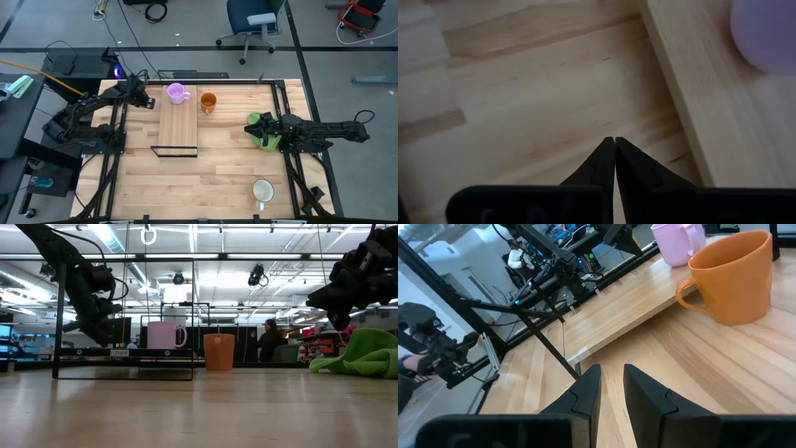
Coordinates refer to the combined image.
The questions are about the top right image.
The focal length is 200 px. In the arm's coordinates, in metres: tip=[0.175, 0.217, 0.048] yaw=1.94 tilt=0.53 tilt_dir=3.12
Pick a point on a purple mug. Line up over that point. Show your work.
Purple mug: at (768, 31)
Spot straight below the gripper: (594, 146)
Gap right in the picture ≈ 0.094 m
Gap up in the picture ≈ 0.071 m
Picture right, in the arm's axes = (cos(yaw), sin(yaw)) = (cos(1.94), sin(1.94)) = (-0.361, 0.933)
Picture up, in the arm's axes = (-sin(yaw), cos(yaw)) = (-0.933, -0.361)
Move = gap right × picture right + gap up × picture up = 0.094 × (-0.361, 0.933) + 0.071 × (-0.933, -0.361) = (-0.100, 0.062) m
New position = tip + move = (0.175, 0.217) + (-0.100, 0.062) = (0.075, 0.279) m
Length of the move = √((-0.100)² + 0.062²) = 0.118 m
Lined up before the move (within 0.02 m)? 0.118 ≥ 0.02, so no
